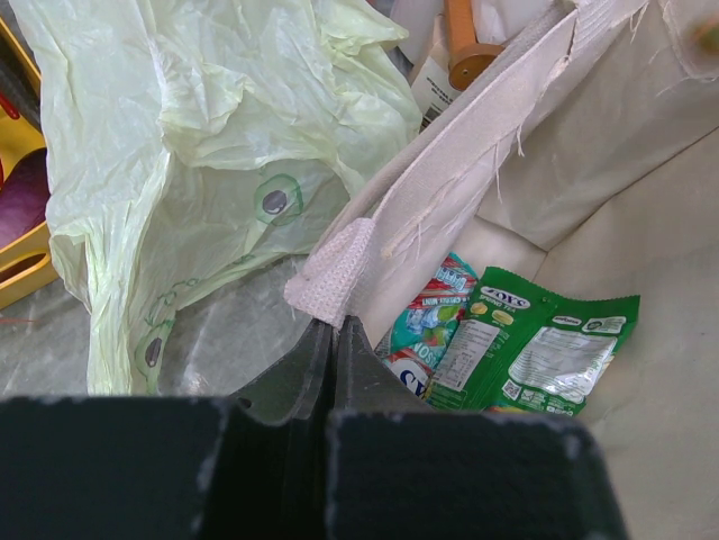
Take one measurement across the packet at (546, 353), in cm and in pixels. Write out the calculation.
Actual size ≈ 11.0 cm
Endpoints: (455, 335), (607, 366)
Size in pixels = √((607 - 455)² + (366 - 335)²) = 155 px
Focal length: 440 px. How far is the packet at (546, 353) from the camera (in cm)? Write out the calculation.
Distance = focal length × actual size / size in pixels = 440 × 11.0 / 155 = 31.2 cm
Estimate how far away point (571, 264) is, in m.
0.424
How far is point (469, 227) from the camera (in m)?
0.477
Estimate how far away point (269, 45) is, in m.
0.334
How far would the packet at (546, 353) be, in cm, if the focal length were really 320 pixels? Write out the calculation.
Distance = focal length × actual size / size in pixels = 320 × 11.0 / 155 = 22.7 cm
